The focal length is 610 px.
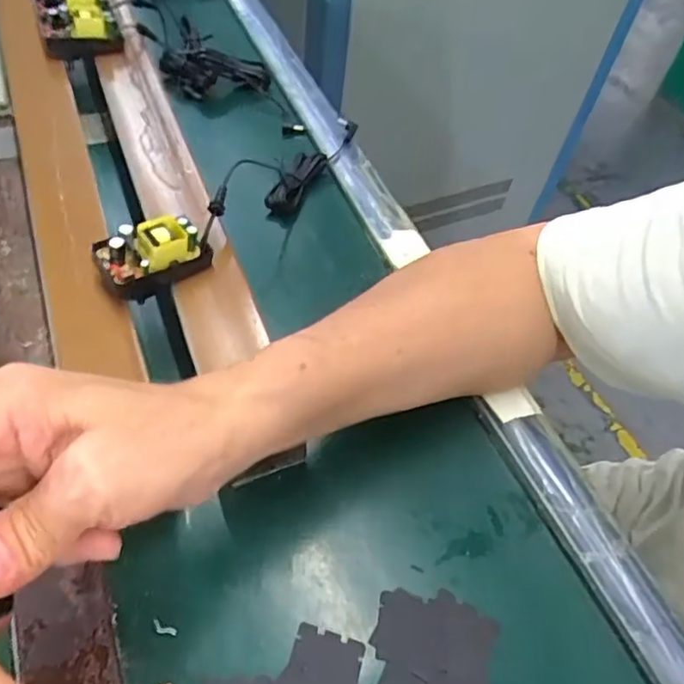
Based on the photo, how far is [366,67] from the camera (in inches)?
40.44

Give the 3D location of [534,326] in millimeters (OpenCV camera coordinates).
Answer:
(118, -10, 389)

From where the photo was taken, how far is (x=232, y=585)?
1.100 feet

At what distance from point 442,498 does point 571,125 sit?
50.35 inches

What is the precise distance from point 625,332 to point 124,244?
298 mm

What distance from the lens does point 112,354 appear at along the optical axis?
356 millimetres

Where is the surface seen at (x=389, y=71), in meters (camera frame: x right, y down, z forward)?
(0.079, -0.461, 1.045)

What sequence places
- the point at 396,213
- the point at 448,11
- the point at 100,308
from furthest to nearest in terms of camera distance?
the point at 448,11
the point at 396,213
the point at 100,308

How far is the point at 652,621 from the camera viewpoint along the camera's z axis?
336 mm

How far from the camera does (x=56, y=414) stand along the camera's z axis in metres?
0.213

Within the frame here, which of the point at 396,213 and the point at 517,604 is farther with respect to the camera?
the point at 396,213

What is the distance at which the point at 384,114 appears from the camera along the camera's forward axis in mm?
1178

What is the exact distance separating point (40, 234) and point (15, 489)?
23.3 centimetres

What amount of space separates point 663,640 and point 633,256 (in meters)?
0.202

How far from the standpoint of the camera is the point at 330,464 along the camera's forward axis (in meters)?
0.386

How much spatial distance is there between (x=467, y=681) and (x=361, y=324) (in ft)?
0.630

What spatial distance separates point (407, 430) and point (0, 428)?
25.7 centimetres

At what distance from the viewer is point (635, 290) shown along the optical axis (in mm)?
345

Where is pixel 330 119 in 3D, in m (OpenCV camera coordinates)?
(-0.012, -0.209, 0.570)

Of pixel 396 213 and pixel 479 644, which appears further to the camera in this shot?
pixel 396 213

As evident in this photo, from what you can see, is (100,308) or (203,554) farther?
(100,308)

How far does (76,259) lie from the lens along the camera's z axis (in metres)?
0.398

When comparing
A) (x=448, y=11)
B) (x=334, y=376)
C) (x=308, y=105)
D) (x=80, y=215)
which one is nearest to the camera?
(x=334, y=376)
